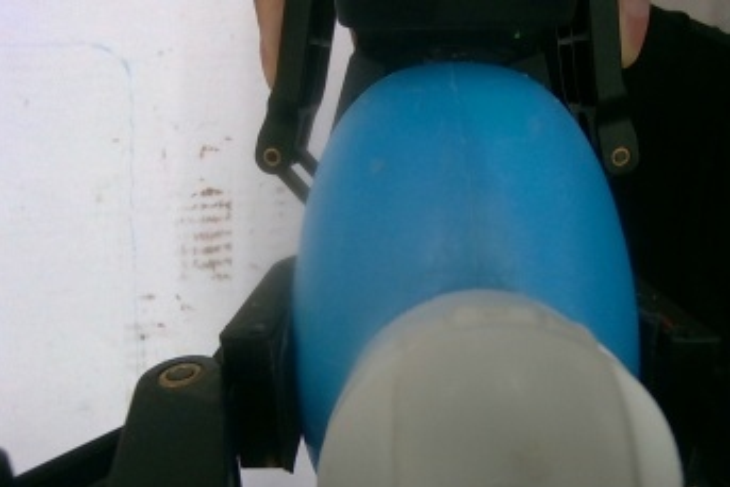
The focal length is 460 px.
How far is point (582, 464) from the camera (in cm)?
4.6
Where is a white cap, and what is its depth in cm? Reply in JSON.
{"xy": [494, 417], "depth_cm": 4.7}
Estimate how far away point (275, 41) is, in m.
0.125
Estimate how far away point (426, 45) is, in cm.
9.3
